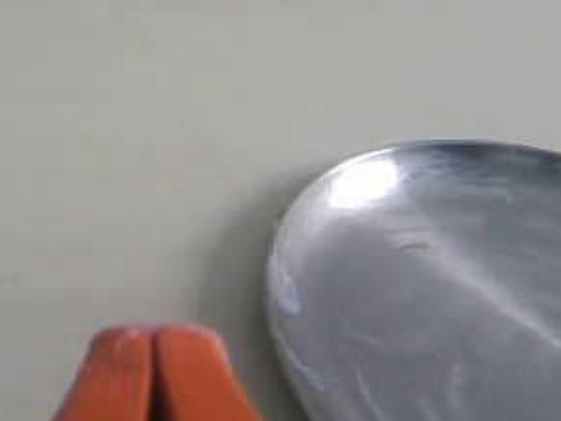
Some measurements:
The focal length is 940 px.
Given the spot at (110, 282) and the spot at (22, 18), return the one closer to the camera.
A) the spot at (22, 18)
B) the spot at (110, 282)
B
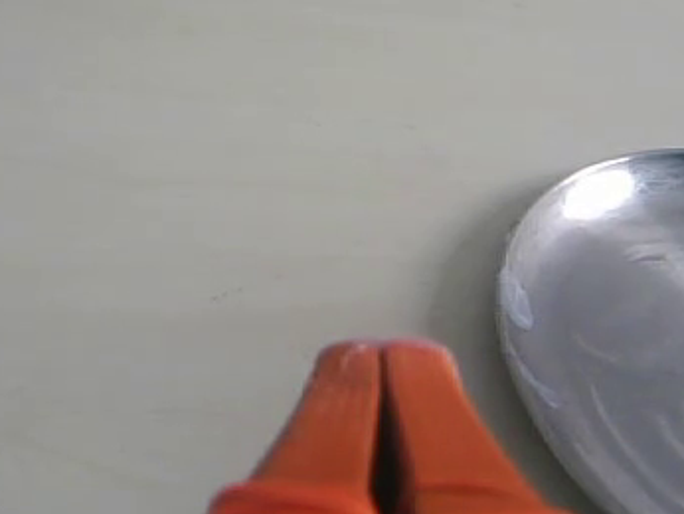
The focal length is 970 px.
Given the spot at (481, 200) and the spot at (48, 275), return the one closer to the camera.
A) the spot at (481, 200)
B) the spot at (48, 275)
B
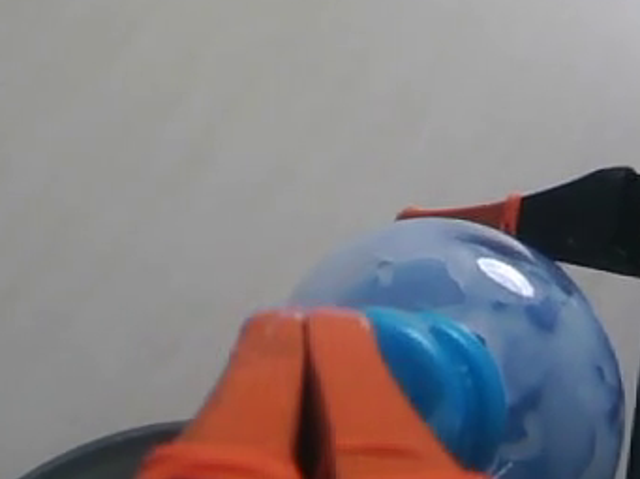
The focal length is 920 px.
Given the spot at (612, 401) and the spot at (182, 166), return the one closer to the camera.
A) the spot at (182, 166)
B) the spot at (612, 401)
B
